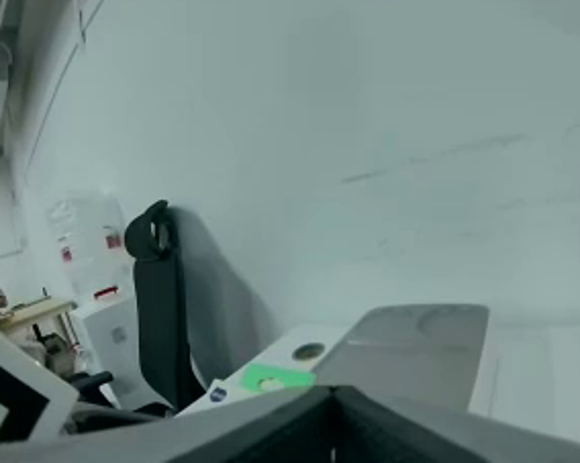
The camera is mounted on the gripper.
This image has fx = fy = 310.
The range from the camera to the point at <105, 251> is 127.3 cm.
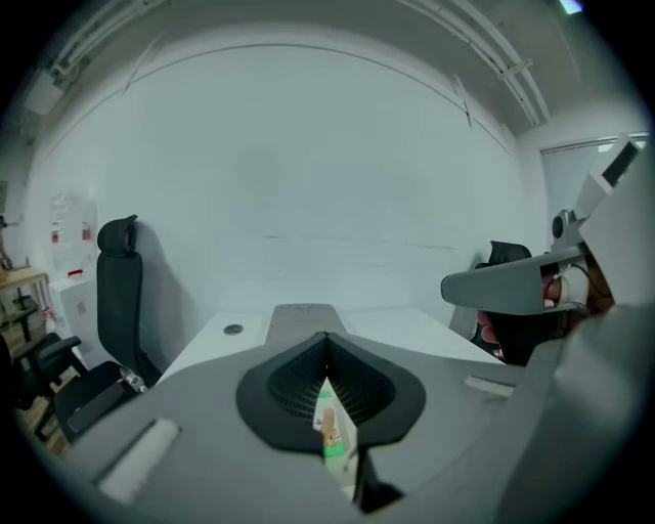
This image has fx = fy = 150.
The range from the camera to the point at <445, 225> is 71.0 cm.
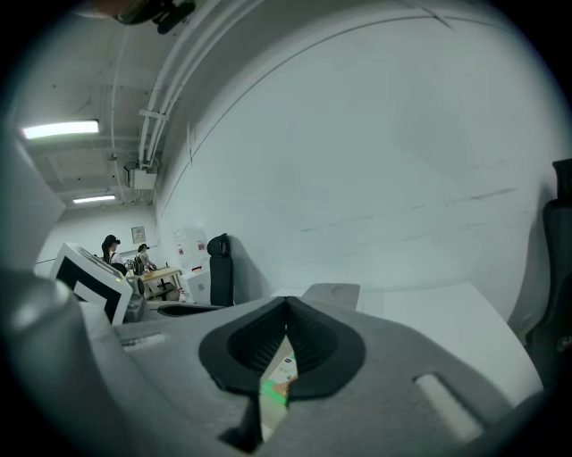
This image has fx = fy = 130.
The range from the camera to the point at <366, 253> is 49.7 cm.
